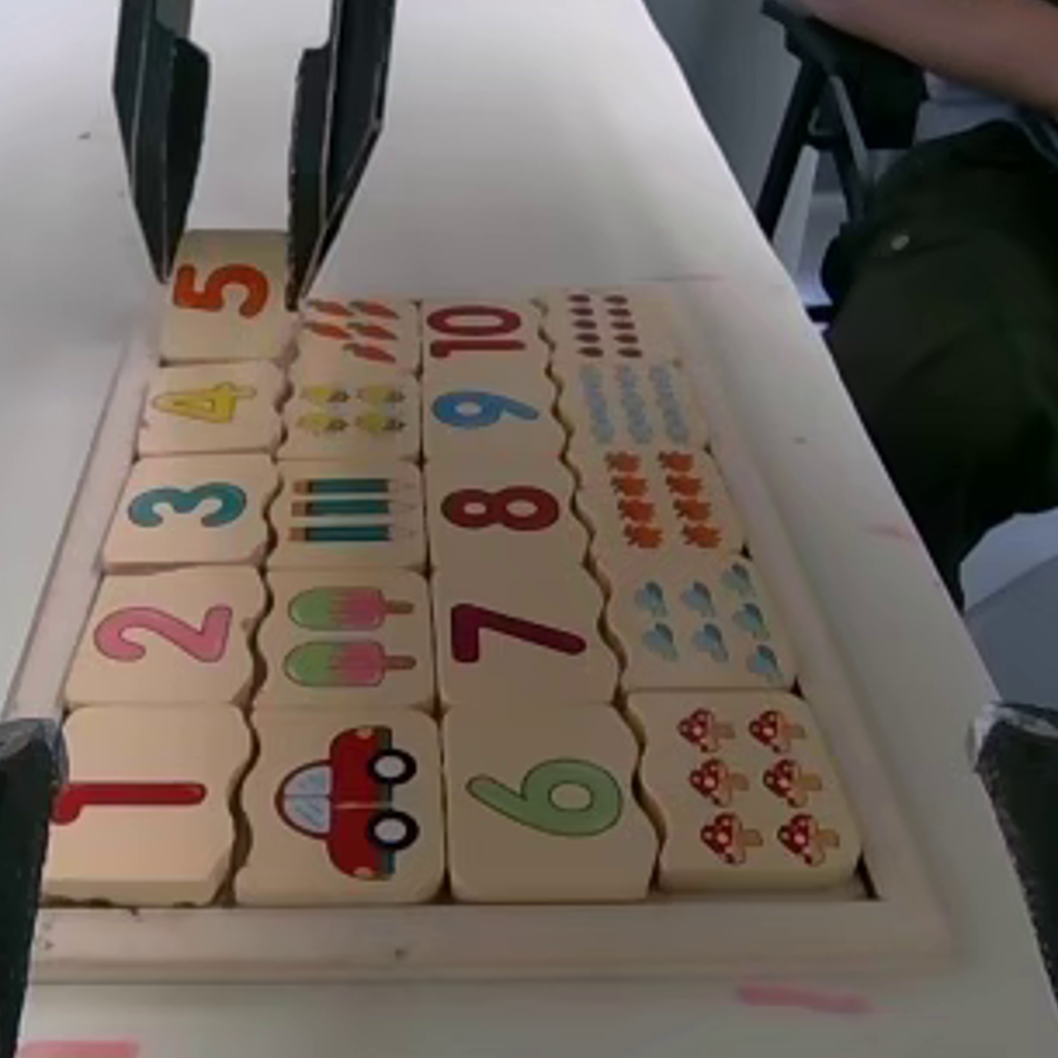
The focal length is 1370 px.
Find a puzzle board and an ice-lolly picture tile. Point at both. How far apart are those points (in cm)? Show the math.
Puzzle board: pixel (452, 549), depth ~ 24.0 cm
Ice-lolly picture tile: pixel (143, 806), depth ~ 19.1 cm
Offset across the image ~ 5.9 cm
Depth offset = 24.0 - 19.1 = 4.9 cm
Straight-line distance = sqrt(offset across the image**2 + depth offset**2) = sqrt(5.9**2 + 4.9**2) = 7.7 cm
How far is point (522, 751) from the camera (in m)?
0.20
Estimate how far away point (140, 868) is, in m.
0.18
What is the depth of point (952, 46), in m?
0.89
